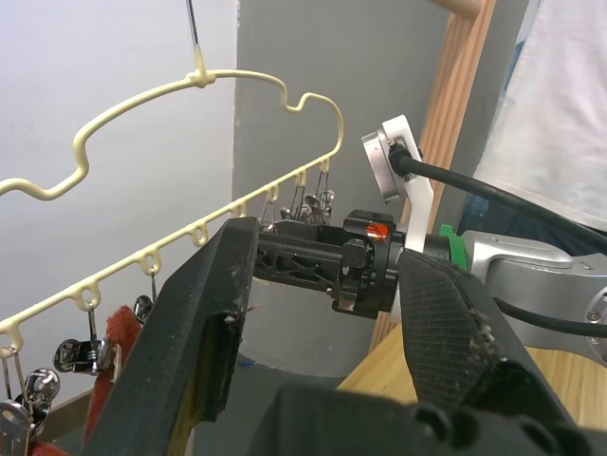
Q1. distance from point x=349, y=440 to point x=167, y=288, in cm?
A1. 4.4 centimetres

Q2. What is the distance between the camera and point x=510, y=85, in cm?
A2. 77.6 centimetres

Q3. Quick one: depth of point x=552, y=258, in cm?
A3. 19.1 centimetres

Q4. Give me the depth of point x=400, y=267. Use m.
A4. 0.105 metres

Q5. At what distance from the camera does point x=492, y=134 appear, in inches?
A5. 32.6 inches

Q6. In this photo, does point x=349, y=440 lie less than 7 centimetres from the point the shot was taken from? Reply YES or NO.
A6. YES

